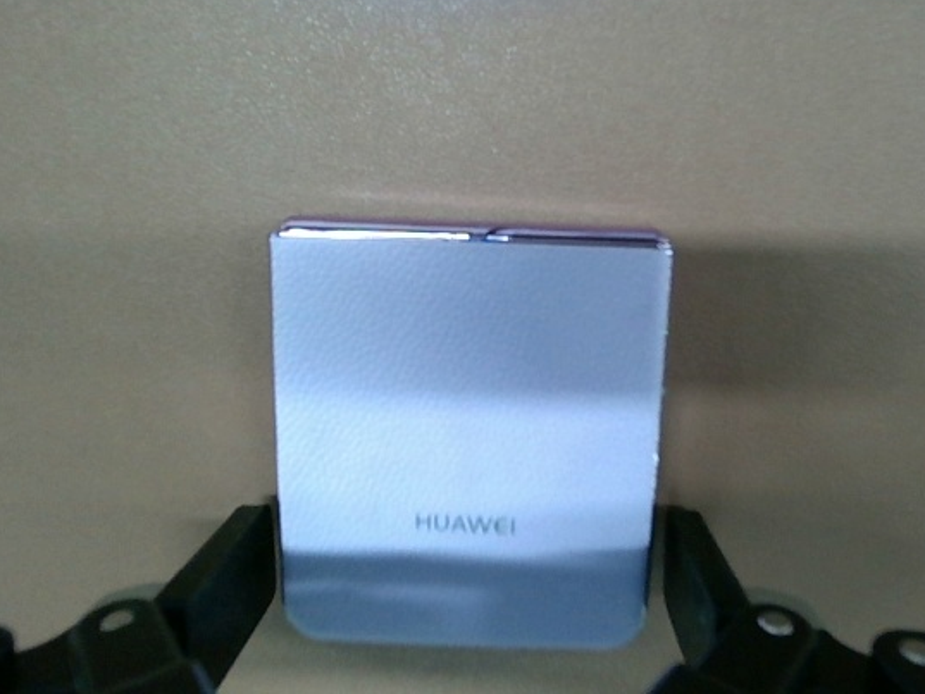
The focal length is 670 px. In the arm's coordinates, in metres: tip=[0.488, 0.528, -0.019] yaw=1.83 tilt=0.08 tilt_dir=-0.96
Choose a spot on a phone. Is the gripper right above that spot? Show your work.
Phone: pixel (469, 438)
Going straight down, the gripper lands at: (477, 525)
Gap right in the picture ~ 0.003 m
Gap up in the picture ~ 0.033 m
Picture right, in the arm's axes = (cos(yaw), sin(yaw)) = (cos(1.83), sin(1.83)) = (-0.256, 0.967)
Picture up, in the arm's axes = (-sin(yaw), cos(yaw)) = (-0.967, -0.256)
Move = gap right * picture right + gap up * picture up = 0.003 * (-0.256, 0.967) + 0.033 * (-0.967, -0.256) = (-0.033, -0.006) m
New position = tip + move = (0.488, 0.528) + (-0.033, -0.006) = (0.455, 0.522) m
Distance to move = sqrt((-0.033)**2 + (-0.006)**2) = 0.034 m
Lined up (within 0.02 m)? 0.034 >= 0.02, so no
